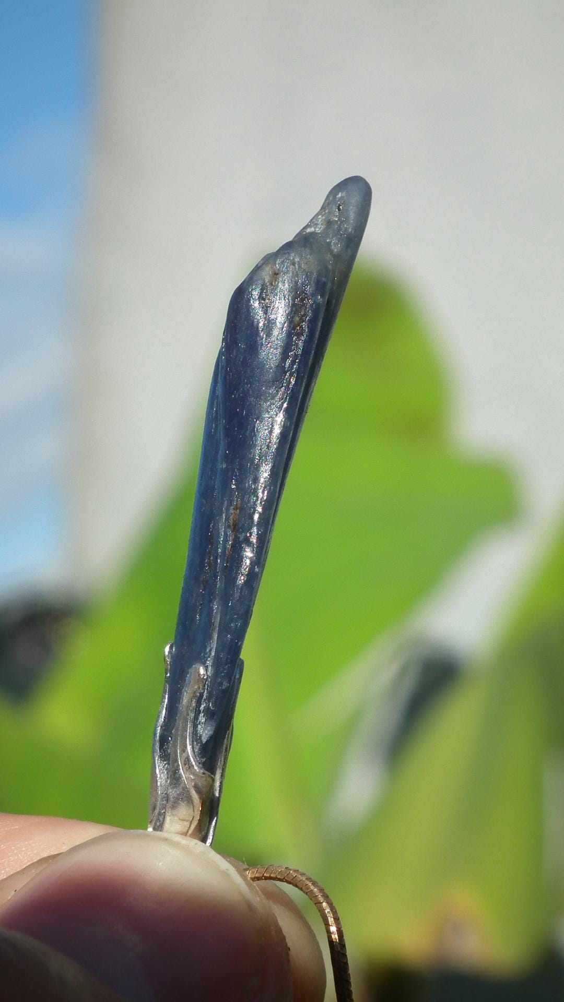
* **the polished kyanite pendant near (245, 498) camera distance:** 9.7 cm
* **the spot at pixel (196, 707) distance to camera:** 9.6 cm
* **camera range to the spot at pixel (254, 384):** 9.7 cm
